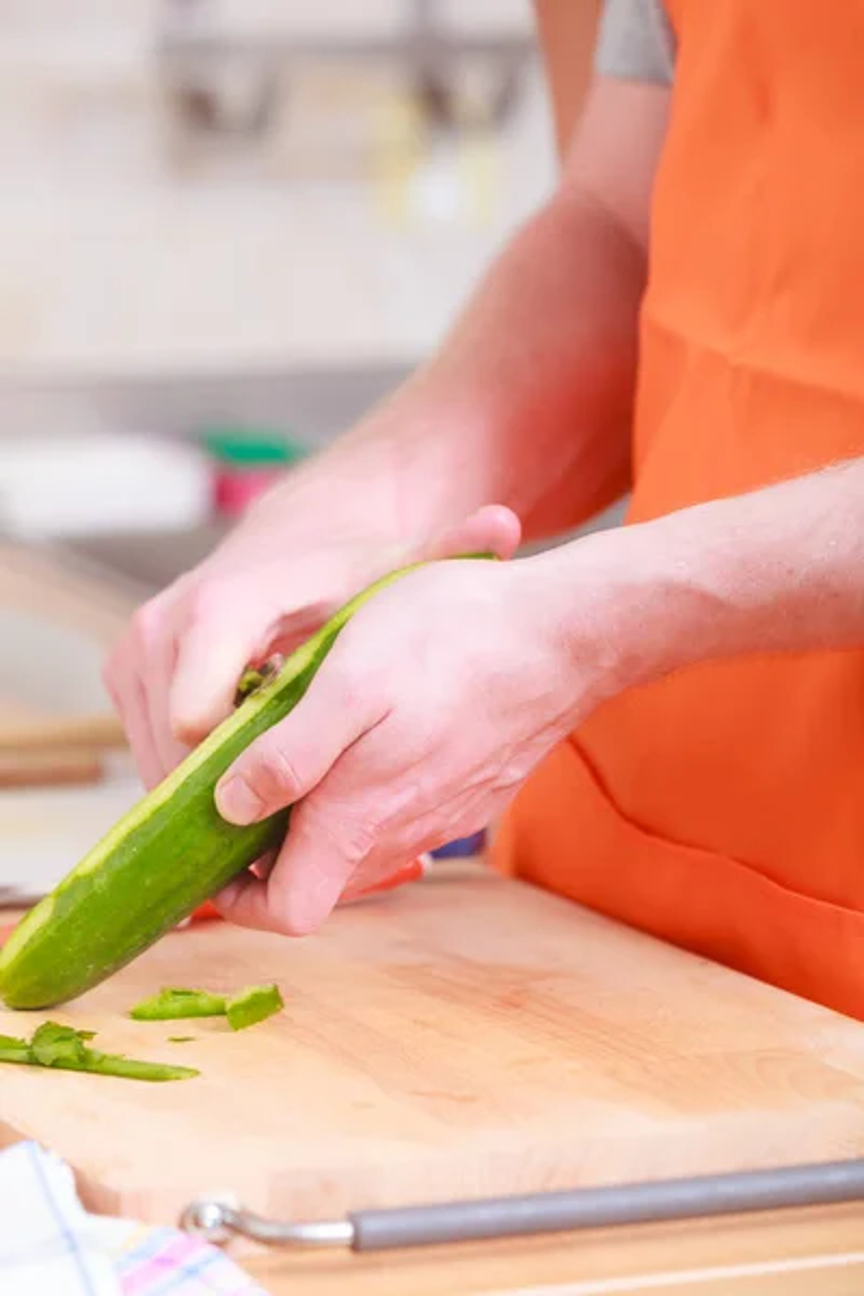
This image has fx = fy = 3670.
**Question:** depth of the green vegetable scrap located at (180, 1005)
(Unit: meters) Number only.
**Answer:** 1.49

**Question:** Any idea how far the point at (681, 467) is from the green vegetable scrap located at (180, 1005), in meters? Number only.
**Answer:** 0.35

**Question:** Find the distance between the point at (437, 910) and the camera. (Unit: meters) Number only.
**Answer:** 1.69

